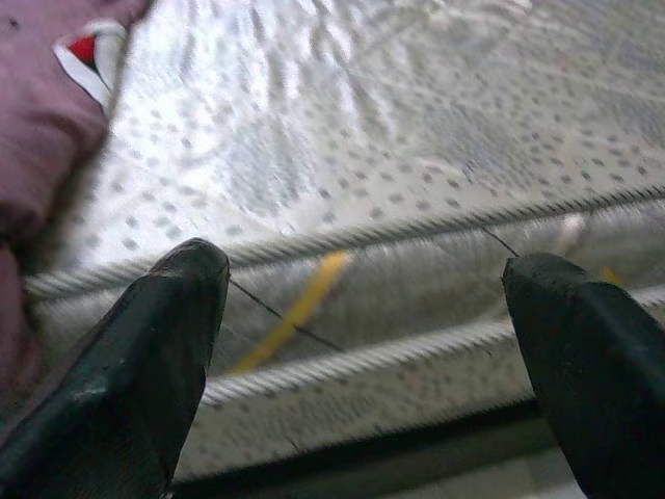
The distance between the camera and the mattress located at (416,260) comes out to 232 millimeters.
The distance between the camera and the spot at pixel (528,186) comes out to 268 millimeters.
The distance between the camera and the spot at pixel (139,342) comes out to 61 millimeters.
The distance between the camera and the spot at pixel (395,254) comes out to 229 millimeters.
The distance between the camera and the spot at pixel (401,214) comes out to 245 millimeters.
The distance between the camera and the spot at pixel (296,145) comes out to 294 millimeters.
